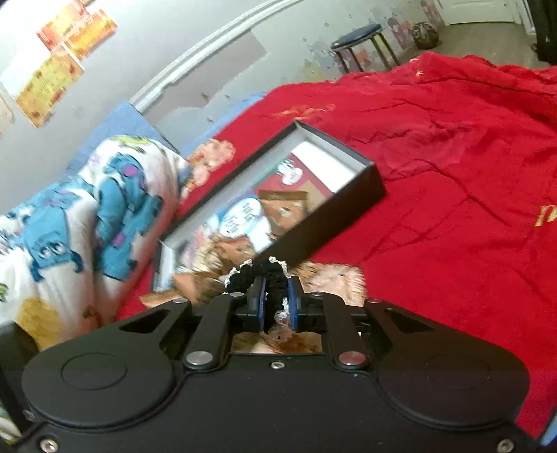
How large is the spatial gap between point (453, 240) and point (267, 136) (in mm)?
437

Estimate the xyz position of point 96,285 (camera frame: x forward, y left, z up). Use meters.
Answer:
(0.414, 0.359, -0.133)

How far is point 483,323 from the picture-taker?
0.359 feet

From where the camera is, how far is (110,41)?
2.747ft

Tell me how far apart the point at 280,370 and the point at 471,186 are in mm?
214

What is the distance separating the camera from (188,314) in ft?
0.28

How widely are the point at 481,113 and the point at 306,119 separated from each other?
1.028 feet

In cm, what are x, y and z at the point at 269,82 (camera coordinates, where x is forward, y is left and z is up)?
(126.6, 3.8, 73.7)

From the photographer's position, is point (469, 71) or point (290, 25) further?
point (290, 25)

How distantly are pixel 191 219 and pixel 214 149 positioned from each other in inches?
13.74

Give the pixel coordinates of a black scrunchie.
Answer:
[265,271]

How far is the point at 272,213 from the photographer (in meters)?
0.26

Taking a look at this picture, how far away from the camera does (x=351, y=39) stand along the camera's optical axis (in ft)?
3.22

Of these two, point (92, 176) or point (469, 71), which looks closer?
point (469, 71)

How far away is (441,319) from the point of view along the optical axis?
132 mm

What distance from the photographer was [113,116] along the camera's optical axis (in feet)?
3.25

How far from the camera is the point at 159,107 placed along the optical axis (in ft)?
3.55

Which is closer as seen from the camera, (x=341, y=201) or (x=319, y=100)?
(x=341, y=201)
